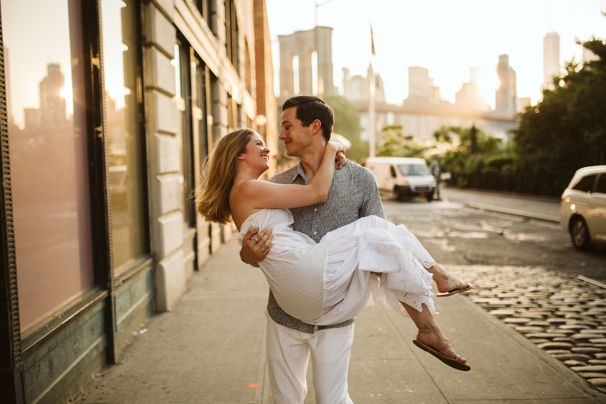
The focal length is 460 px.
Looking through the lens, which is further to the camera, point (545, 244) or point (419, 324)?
point (545, 244)

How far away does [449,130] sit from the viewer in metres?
48.2

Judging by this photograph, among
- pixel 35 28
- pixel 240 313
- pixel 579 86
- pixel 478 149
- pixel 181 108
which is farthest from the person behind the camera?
pixel 478 149

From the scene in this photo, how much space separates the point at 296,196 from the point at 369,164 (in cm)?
2563

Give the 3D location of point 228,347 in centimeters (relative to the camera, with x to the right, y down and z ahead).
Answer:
(-69, 135, 427)

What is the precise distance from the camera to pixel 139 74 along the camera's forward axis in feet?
17.1

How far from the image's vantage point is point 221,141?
8.04 feet

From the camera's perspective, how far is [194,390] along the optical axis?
11.3 ft

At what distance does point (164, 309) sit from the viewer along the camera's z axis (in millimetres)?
5305

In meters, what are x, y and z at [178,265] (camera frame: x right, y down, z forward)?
(-1.58, 0.80, 5.83)

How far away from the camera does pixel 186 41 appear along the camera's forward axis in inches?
289

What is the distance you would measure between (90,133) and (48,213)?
3.14ft

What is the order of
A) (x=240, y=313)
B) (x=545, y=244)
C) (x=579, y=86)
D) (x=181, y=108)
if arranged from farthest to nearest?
(x=579, y=86) > (x=545, y=244) > (x=181, y=108) > (x=240, y=313)

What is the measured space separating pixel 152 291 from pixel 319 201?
11.8ft

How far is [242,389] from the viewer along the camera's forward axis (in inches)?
136

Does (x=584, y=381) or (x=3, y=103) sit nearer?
(x=3, y=103)

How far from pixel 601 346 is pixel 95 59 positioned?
5252 mm

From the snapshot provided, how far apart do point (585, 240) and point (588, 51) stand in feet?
49.4

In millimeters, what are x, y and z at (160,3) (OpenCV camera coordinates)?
(-1672, -2329, 5387)

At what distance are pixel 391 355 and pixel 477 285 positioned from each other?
3.17 metres

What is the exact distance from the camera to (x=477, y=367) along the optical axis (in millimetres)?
3816

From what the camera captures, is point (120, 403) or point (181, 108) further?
point (181, 108)

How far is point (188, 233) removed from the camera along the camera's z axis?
707 cm
